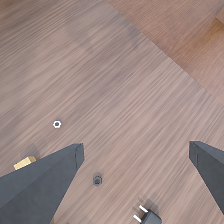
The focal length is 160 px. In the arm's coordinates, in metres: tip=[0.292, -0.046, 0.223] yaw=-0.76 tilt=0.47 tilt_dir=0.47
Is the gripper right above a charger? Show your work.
Charger: at (149, 217)
Where the gripper would land: (119, 153)
Offset right in the image ≈ 0.054 m
Offset up in the image ≈ -0.116 m
Image right, in the arm's axes = (cos(yaw), sin(yaw)) = (cos(-0.76), sin(-0.76)) = (0.725, -0.689)
Image up, in the arm's axes = (-sin(yaw), cos(yaw)) = (0.689, 0.725)
Move = offset right × image right + offset up × image up = 0.054 × (0.725, -0.689) + (-0.116) × (0.689, 0.725) = (-0.041, -0.121) m
Goal = tip + move = (0.292, -0.046) + (-0.041, -0.121) = (0.251, -0.167) m
Distance to move = √((-0.041)² + (-0.121)²) = 0.128 m
Lined up (within 0.02 m)? 0.128 ≥ 0.02, so no
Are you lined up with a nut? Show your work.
Nut: at (99, 183)
Where the gripper would land: (119, 153)
Offset right in the image ≈ -0.038 m
Offset up in the image ≈ -0.056 m
Image right, in the arm's axes = (cos(yaw), sin(yaw)) = (cos(-0.76), sin(-0.76)) = (0.725, -0.689)
Image up, in the arm's axes = (-sin(yaw), cos(yaw)) = (0.689, 0.725)
Move = offset right × image right + offset up × image up = -0.038 × (0.725, -0.689) + (-0.056) × (0.689, 0.725) = (-0.066, -0.014) m
Goal = tip + move = (0.292, -0.046) + (-0.066, -0.014) = (0.226, -0.060) m
Distance to move = √((-0.066)² + (-0.014)²) = 0.067 m
Lined up (within 0.02 m)? 0.067 ≥ 0.02, so no
